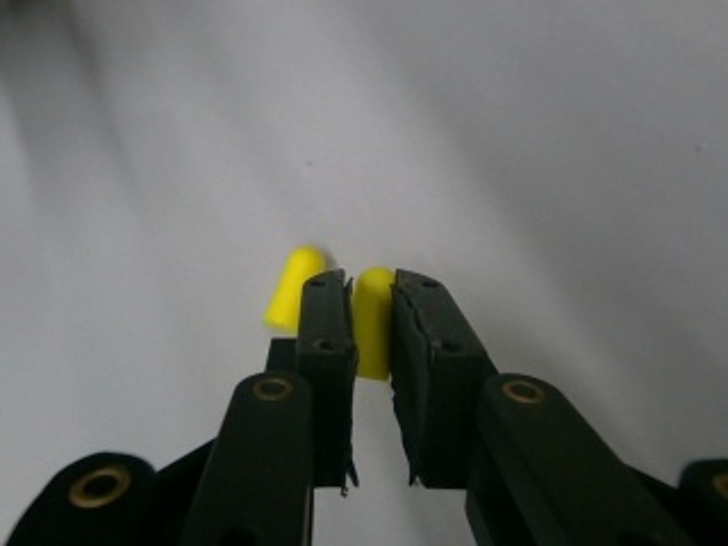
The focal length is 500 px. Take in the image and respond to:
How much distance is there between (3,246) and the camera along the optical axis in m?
0.175

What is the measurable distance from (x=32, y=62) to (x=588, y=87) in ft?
0.727

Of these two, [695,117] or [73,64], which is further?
[73,64]

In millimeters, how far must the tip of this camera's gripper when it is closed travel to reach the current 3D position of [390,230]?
37

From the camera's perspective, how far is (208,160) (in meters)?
0.166

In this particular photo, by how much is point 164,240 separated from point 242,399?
0.111 meters

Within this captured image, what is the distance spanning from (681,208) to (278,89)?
0.125 m

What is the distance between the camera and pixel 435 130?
15.1 centimetres

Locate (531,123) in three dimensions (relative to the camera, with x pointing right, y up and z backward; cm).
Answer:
(4.7, 4.3, -14.5)

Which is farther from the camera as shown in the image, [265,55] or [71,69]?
[71,69]

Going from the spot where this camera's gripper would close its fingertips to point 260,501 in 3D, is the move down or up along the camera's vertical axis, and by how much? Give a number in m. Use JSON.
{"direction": "down", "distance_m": 0.016}

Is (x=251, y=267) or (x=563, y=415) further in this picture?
(x=251, y=267)

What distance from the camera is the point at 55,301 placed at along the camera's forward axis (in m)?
0.162

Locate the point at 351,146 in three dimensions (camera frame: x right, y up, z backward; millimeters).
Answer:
(-4, 40, -156)

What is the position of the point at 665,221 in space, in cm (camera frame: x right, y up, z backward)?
(7.4, 1.3, -12.9)

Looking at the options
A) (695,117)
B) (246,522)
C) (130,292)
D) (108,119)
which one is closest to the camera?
(246,522)

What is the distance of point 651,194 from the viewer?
0.132 m

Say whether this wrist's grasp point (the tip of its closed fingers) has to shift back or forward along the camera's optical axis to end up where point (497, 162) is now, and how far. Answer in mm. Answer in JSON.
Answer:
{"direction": "forward", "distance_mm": 31}

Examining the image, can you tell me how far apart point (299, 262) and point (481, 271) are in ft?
0.159

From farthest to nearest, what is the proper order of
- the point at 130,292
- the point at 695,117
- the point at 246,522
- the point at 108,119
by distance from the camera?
1. the point at 108,119
2. the point at 130,292
3. the point at 695,117
4. the point at 246,522

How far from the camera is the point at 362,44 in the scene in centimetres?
16.8

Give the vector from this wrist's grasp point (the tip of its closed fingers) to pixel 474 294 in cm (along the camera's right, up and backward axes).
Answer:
(3.0, 0.1, -2.1)

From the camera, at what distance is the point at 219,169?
0.164 meters

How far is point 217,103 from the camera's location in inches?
6.84

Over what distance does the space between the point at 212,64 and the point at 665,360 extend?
0.171 meters

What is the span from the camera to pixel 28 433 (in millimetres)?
148

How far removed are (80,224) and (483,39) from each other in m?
0.151
